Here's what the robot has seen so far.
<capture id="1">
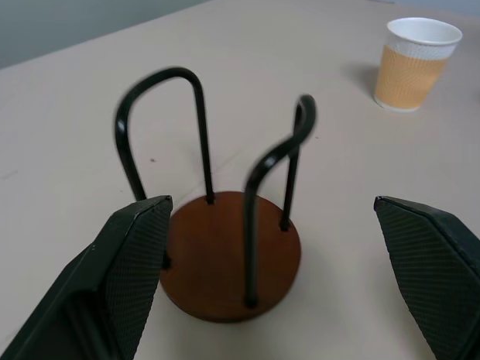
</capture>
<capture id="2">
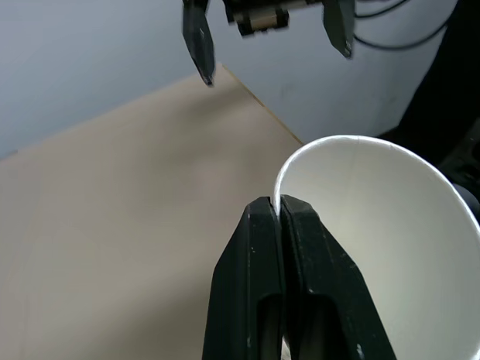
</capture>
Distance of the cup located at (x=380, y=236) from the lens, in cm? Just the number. 12.7
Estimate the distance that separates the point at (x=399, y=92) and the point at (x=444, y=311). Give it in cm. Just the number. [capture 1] 33.1
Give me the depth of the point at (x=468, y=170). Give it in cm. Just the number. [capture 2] 83.7
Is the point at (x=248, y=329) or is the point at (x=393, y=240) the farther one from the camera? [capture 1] point at (x=248, y=329)
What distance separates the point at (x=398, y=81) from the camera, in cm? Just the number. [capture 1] 33.3
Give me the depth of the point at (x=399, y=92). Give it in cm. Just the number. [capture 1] 34.3
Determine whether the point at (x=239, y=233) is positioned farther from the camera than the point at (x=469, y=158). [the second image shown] No
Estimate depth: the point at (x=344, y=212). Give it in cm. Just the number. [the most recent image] 13.2
